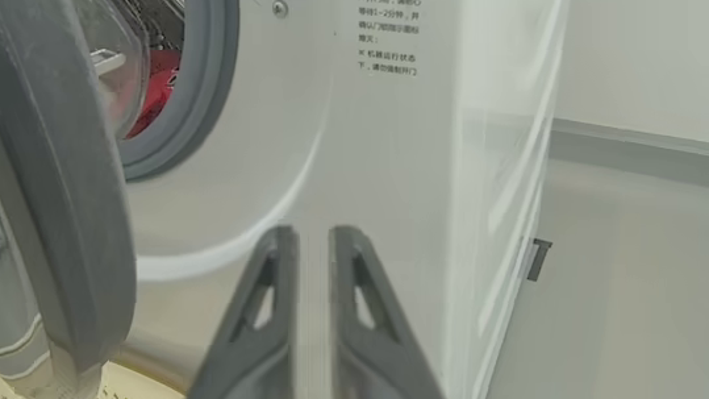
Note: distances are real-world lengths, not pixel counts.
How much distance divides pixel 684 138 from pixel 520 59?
1.926 ft

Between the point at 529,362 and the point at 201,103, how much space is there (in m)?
0.492

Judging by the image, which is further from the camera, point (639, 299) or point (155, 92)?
point (639, 299)

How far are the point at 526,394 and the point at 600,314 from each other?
0.159 metres

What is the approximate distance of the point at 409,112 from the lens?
32.6 cm

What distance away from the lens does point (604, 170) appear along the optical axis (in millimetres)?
1031

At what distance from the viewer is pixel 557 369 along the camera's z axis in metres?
0.705

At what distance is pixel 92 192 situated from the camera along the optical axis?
199 millimetres

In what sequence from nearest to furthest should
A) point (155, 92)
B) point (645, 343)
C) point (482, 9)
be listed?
point (482, 9)
point (155, 92)
point (645, 343)

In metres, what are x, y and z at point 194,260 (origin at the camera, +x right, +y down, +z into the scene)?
(-0.115, 0.043, 0.452)

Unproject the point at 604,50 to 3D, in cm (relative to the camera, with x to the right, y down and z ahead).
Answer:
(31.7, -18.9, 87.9)

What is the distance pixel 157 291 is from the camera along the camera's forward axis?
1.563 feet

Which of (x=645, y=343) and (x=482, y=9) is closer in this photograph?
(x=482, y=9)

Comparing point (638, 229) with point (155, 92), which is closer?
point (155, 92)

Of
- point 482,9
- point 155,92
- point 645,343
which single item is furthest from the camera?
point 645,343

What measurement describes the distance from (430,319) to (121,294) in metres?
0.210

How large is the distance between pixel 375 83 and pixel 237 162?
118 mm

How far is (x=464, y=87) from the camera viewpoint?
31.3cm

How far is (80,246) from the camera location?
0.666 feet

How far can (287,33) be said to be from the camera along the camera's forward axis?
0.343 meters

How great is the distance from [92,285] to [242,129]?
0.184 m

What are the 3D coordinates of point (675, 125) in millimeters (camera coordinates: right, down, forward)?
(417, -95, 899)

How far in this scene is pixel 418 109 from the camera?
1.060 ft
